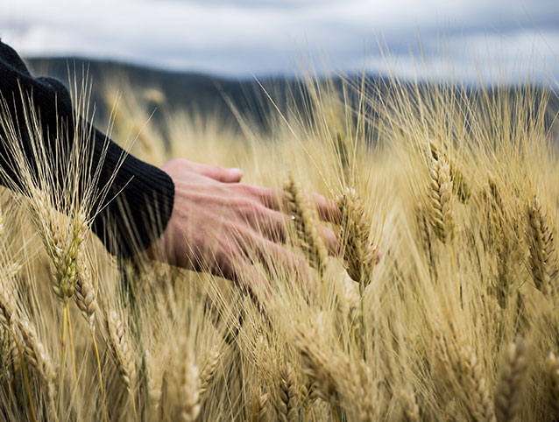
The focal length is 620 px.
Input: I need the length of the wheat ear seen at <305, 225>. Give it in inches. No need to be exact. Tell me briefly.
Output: Approximately 3 in.
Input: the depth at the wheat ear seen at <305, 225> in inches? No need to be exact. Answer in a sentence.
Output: It's 20 in away.
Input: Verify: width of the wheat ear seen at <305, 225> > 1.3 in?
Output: no
